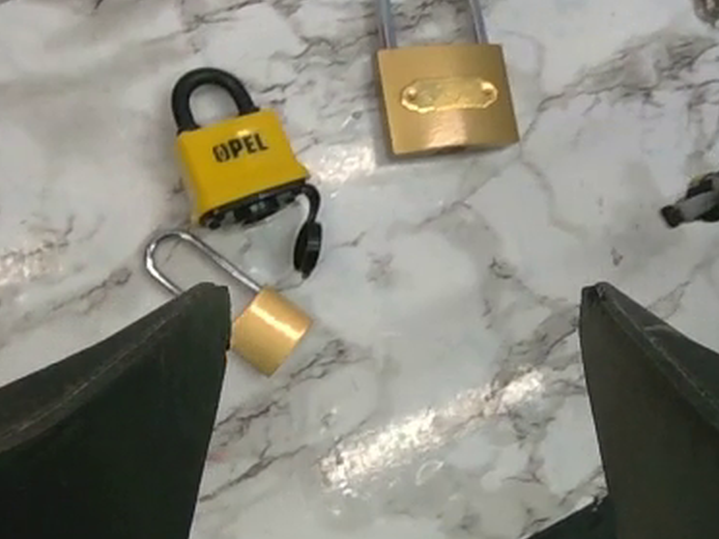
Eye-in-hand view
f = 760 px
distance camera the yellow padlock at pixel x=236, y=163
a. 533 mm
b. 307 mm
b. 307 mm

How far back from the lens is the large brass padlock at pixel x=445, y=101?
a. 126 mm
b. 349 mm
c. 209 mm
b. 349 mm

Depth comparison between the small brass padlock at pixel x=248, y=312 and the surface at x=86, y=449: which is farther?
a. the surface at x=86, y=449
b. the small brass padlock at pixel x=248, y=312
b. the small brass padlock at pixel x=248, y=312

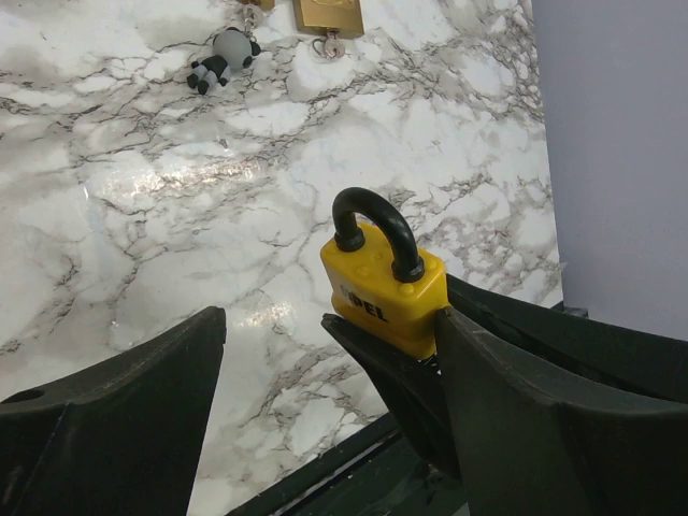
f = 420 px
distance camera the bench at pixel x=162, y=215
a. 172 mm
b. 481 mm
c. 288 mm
c. 288 mm

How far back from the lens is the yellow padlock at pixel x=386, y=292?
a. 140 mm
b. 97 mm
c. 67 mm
a. 140 mm

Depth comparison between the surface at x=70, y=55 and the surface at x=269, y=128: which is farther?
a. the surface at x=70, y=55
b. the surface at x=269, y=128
b. the surface at x=269, y=128

